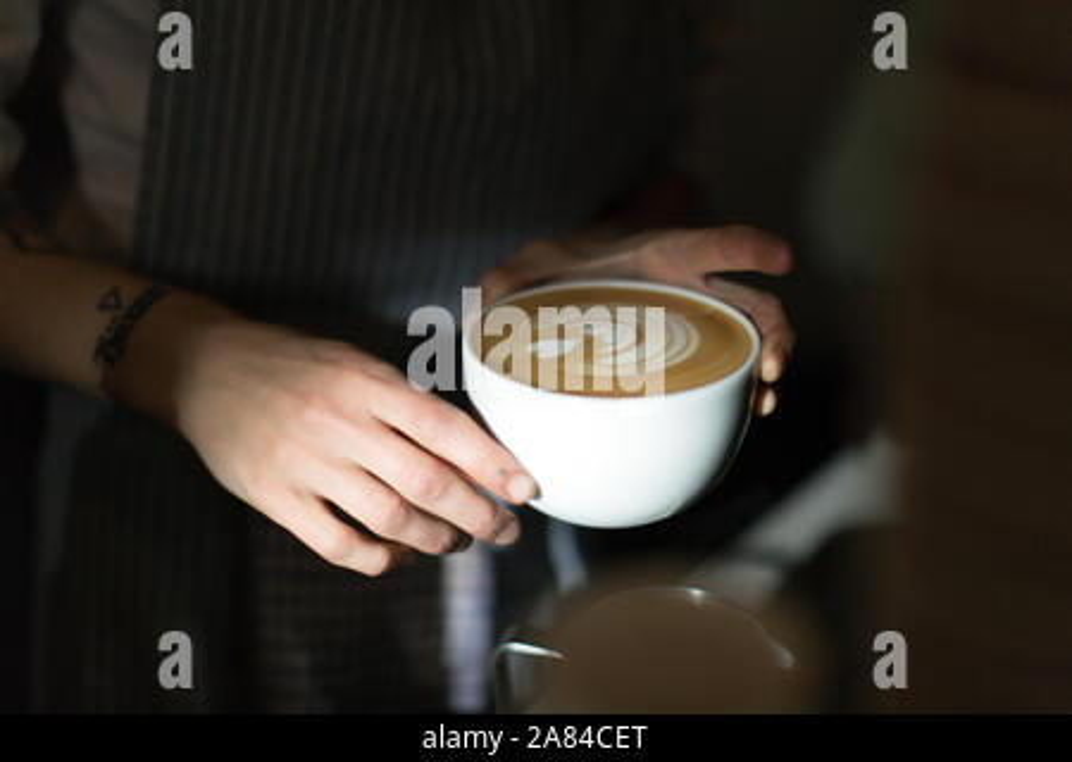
* **range to the white ceramic cup at column 618, row 432 (inches):** 22
* **depth of point column 968, row 575 (inches):** 19
* **depth to point column 963, row 477 (inches):** 19
* **depth of point column 370, row 448 (inches):** 23
